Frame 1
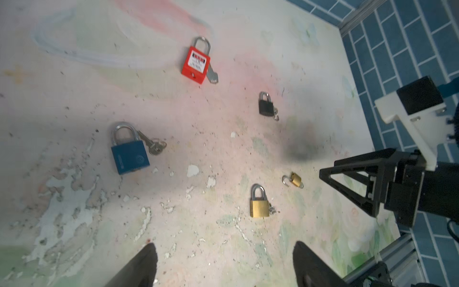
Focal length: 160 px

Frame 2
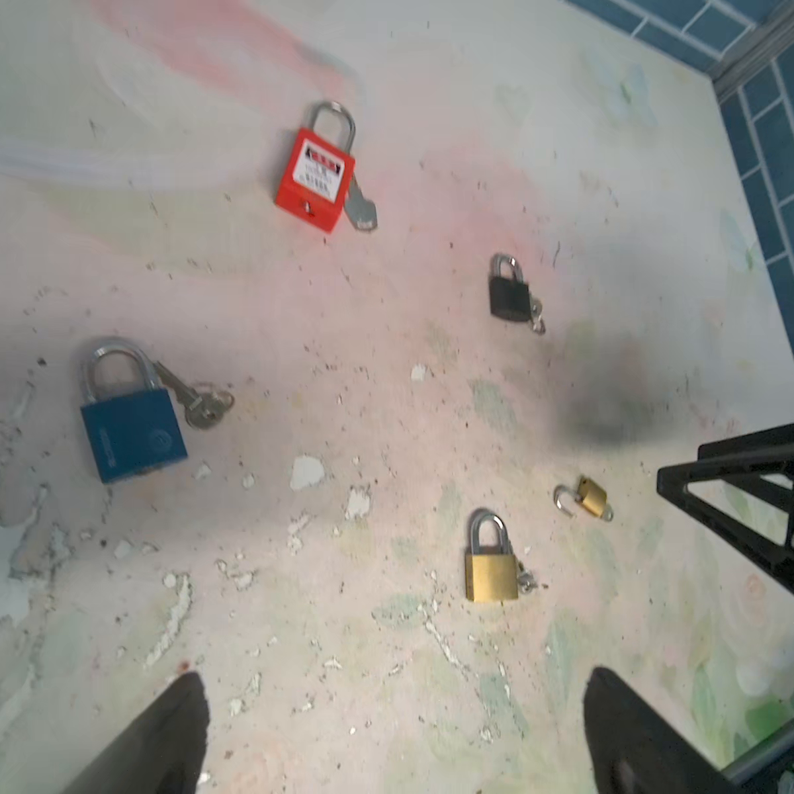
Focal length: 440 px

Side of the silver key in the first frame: left.
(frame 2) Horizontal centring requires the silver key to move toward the right.
